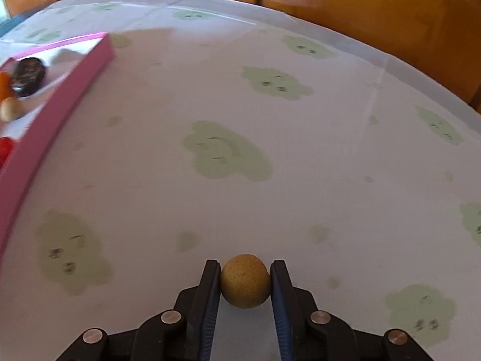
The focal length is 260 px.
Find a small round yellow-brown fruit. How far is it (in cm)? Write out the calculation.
Position in the image: (244, 281)
Endpoints: (245, 253), (245, 308)
Size in the image = 308 − 253 = 55 px
Actual size ≈ 2.5 cm
Distance = focal length × actual size ÷ size in the image = 260 × 2.5 ÷ 55 = 11.8 cm
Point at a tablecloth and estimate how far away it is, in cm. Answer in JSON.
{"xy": [293, 156], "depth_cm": 18.3}
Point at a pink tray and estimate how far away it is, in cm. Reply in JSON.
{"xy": [39, 139], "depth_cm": 15.0}
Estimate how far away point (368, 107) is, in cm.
22.1
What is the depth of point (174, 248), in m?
0.143
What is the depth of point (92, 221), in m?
0.145
